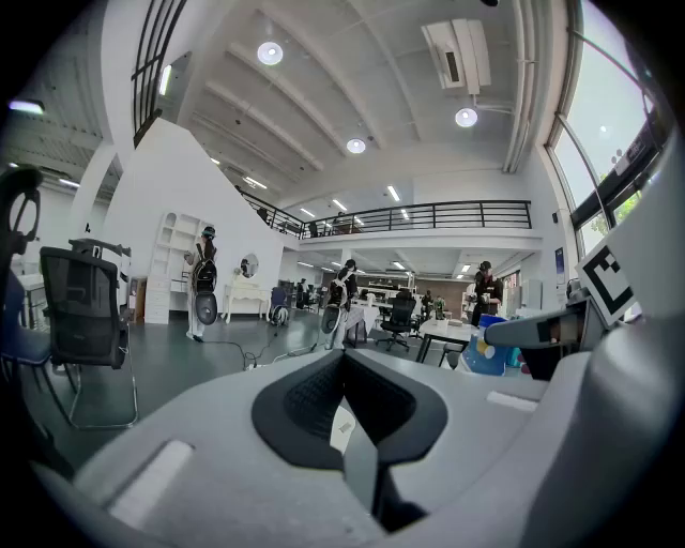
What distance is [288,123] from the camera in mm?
4379

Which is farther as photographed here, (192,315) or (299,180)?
(299,180)

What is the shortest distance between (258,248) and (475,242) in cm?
519.2

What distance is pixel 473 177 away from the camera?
354.5 centimetres

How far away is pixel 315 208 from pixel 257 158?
4.051 metres

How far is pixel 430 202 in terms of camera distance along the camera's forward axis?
167.08 inches

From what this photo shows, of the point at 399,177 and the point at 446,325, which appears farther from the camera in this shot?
the point at 399,177

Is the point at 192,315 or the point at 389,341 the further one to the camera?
the point at 389,341

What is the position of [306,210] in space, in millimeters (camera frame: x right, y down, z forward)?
(-2020, -3598, 9335)

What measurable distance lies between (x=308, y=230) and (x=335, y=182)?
2.388 m

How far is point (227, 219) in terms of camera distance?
297.6 centimetres

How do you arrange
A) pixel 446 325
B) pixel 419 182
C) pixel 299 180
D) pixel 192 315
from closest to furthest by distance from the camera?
pixel 446 325 < pixel 192 315 < pixel 419 182 < pixel 299 180

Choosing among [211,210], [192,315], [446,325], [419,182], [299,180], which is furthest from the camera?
[299,180]

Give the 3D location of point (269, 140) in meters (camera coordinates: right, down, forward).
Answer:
(-2.750, -5.019, 5.001)

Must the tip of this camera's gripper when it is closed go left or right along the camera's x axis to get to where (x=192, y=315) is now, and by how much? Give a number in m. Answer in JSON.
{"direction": "left", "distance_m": 2.237}

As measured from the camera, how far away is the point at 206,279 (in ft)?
5.944

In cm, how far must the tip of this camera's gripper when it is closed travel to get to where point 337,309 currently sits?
248.2

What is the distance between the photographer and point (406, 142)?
4.612 metres

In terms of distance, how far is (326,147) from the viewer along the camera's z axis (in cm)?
543.8

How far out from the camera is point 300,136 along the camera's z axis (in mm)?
4965

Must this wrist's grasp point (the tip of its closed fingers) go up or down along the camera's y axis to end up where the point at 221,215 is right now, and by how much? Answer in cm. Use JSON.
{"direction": "up", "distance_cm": 118.3}

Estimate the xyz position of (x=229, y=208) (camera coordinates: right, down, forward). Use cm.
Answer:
(-238.9, -133.7, 298.6)

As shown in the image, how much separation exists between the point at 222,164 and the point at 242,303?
22.407ft

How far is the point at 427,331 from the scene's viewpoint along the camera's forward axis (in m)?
1.430

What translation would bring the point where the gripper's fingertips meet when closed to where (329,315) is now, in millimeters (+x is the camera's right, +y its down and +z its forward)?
(-186, 678, 2436)

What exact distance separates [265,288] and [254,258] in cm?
83.1

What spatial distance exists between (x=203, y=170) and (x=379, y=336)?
17.553 ft
